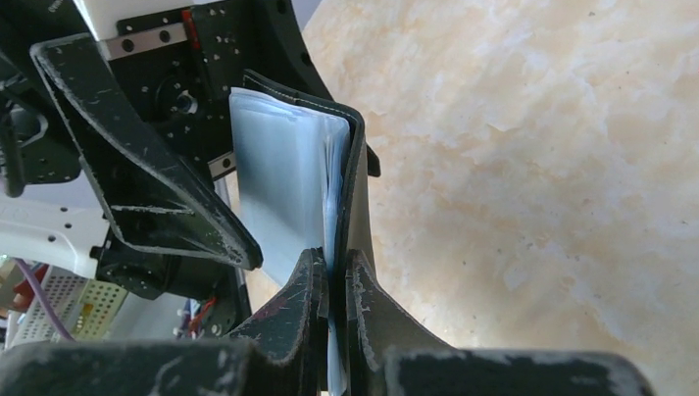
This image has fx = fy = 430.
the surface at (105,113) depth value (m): 0.177
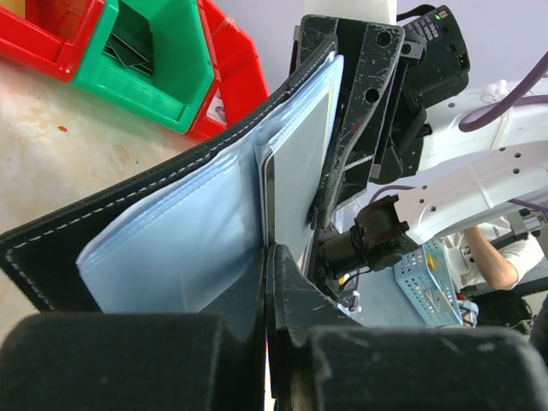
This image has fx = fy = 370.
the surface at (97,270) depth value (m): 0.088
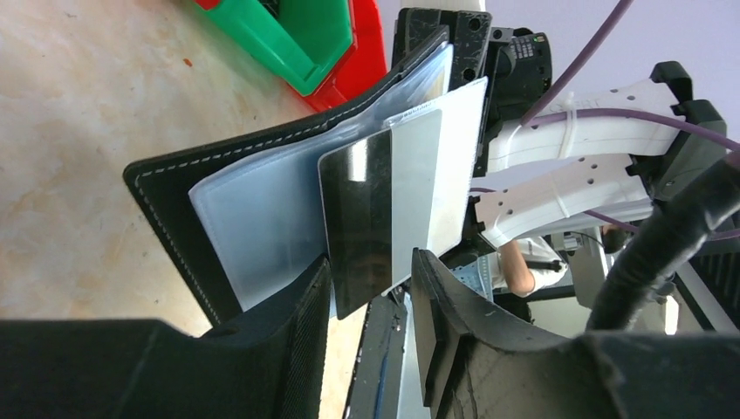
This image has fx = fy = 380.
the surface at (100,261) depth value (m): 0.176
